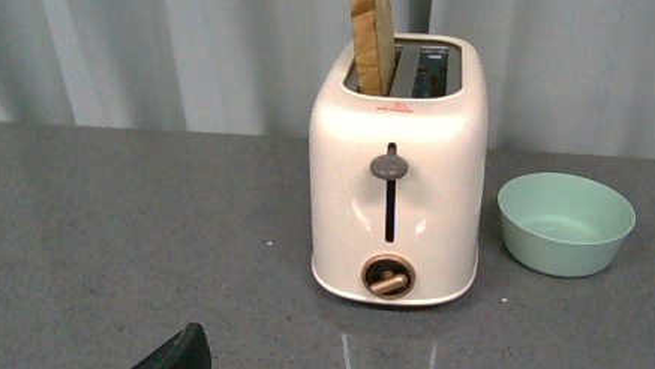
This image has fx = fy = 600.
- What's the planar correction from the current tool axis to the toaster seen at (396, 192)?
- Move the gripper 0.4cm to the left and 11.2cm down.
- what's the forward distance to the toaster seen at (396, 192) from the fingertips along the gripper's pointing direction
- The toaster seen at (396, 192) is 27.6cm ahead.
